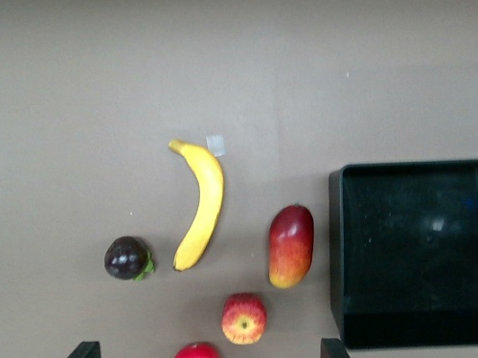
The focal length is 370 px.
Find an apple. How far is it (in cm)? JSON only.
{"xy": [243, 319], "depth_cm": 51.3}
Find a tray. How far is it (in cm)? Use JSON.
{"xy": [425, 330], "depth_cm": 50.8}
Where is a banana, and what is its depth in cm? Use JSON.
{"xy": [202, 204], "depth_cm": 52.5}
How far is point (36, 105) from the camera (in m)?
0.543
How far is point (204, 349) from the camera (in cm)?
54.1
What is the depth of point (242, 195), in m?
0.555
